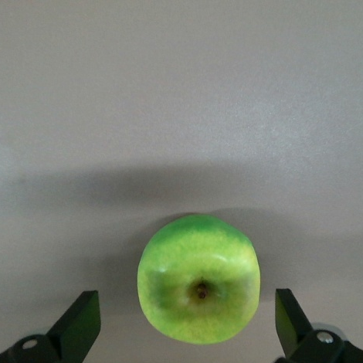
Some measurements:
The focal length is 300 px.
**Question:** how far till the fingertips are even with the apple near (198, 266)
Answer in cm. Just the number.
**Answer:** 1

